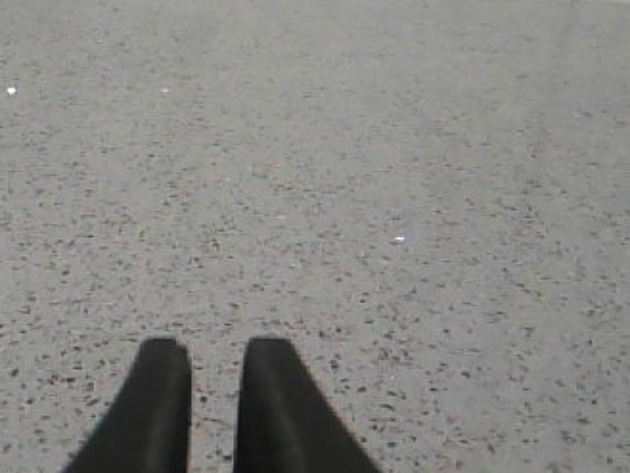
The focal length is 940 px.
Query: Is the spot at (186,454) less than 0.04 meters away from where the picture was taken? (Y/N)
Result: N
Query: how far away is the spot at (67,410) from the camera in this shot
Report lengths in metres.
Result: 0.241
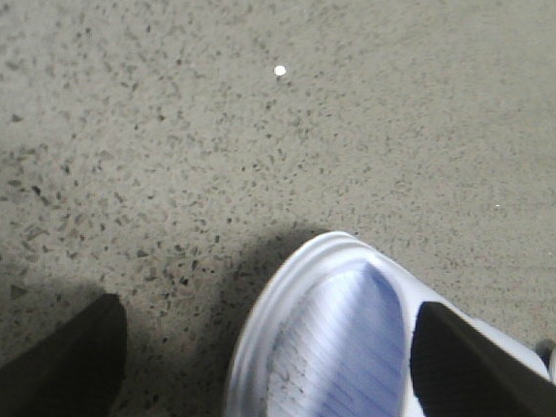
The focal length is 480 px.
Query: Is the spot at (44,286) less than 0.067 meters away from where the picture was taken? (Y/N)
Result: N
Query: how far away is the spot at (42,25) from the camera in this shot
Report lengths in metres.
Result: 0.127
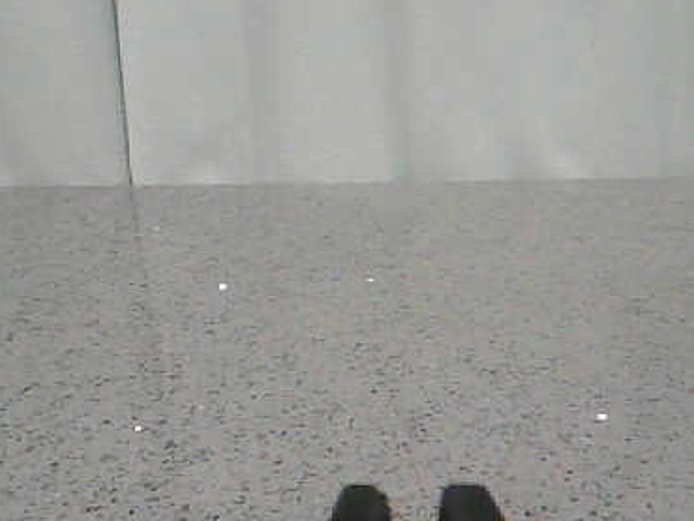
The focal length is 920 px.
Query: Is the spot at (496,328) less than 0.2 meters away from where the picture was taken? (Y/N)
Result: N
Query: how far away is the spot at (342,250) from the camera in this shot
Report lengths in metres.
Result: 0.498
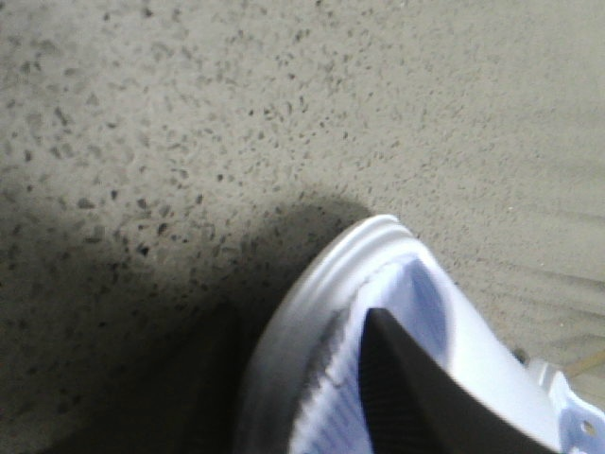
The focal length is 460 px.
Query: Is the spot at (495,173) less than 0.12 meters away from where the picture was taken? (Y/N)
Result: N
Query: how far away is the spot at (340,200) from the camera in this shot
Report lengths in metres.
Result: 0.158
